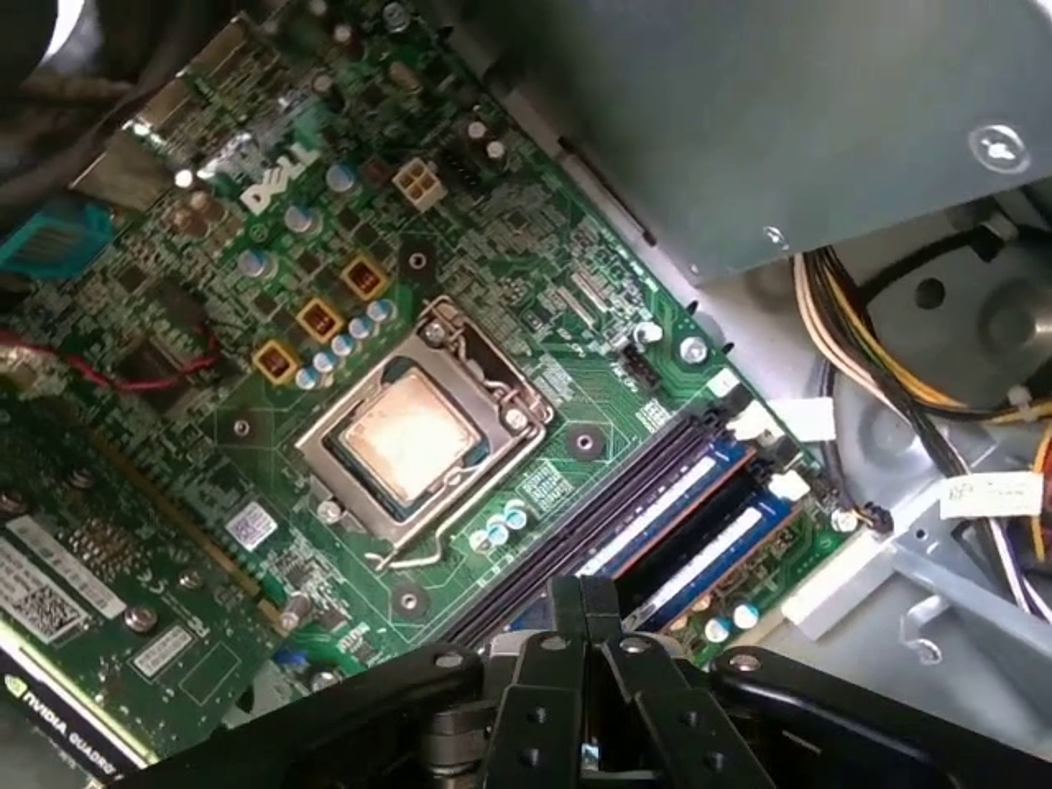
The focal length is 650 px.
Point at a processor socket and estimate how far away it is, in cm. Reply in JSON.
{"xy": [444, 418], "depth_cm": 19.5}
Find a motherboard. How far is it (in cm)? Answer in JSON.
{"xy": [364, 346], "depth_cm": 19.4}
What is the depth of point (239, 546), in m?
0.203
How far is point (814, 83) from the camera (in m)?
0.086
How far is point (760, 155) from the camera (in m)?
0.112
